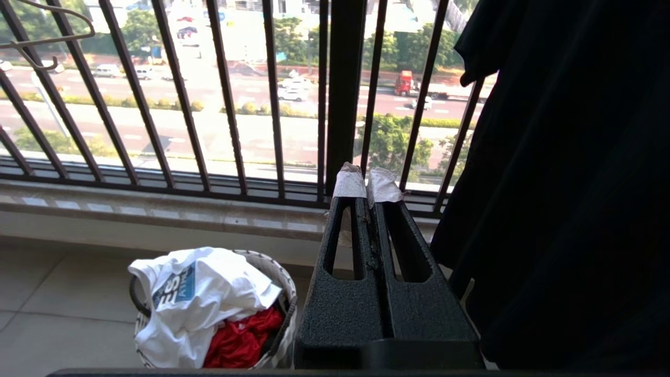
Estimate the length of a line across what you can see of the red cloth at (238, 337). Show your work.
Physical size: about 9.9 cm
Opposite edges: (223, 327), (260, 351)
Size in the image = sqrt((260 - 223)^2 + (351 - 327)^2) = 44 px
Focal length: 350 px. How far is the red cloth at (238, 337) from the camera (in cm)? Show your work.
Distance = focal length * physical size / size in the image = 350 * 9.9 / 44 = 78.8 cm
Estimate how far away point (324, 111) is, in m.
0.955
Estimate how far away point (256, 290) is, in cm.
82.8
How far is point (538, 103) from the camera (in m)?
0.415
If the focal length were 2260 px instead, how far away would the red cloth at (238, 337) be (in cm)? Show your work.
Distance = focal length * physical size / size in the image = 2260 * 9.9 / 44 = 508.5 cm
